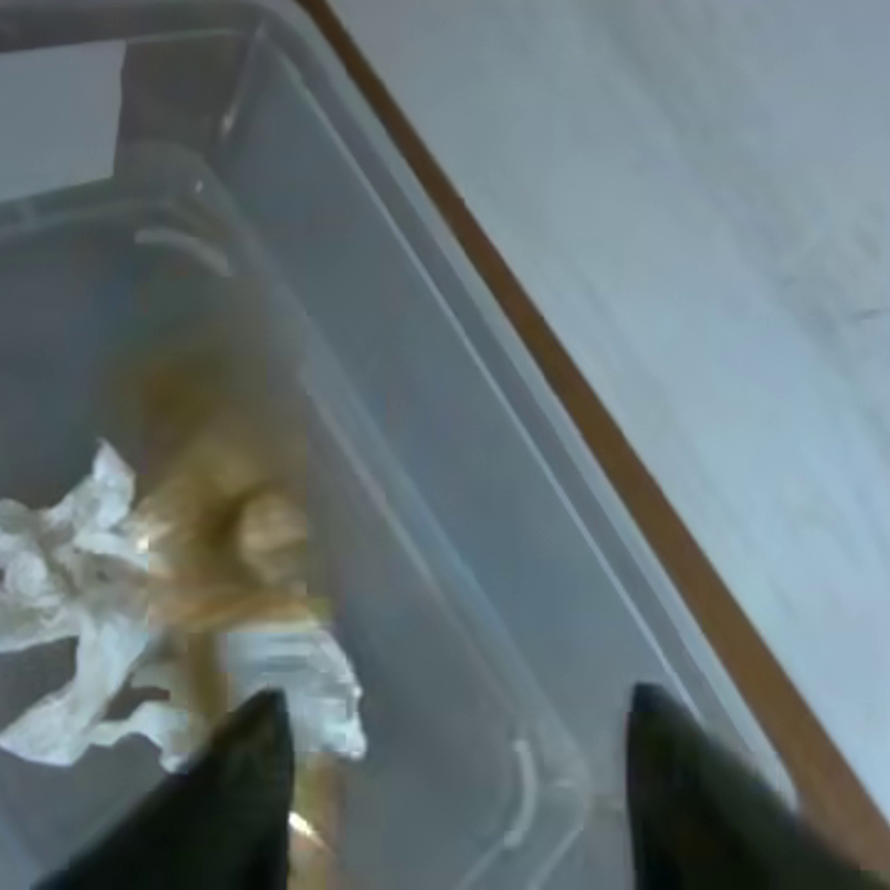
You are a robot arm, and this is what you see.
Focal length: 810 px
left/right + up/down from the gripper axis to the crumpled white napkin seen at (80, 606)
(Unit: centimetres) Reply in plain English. Shift 11.6 centimetres left and 7.7 centimetres down.
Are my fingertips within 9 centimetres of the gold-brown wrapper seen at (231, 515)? No.
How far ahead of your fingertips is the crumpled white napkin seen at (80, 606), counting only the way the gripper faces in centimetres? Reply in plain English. About 12.4 centimetres.
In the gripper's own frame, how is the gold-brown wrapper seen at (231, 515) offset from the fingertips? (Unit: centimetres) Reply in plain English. It's 8.5 centimetres left, 7.8 centimetres down and 17.9 centimetres forward.
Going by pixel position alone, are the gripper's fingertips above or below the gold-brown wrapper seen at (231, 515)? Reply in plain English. The gripper's fingertips appear below the gold-brown wrapper seen at (231, 515) in the photo.
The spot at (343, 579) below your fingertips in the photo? No.
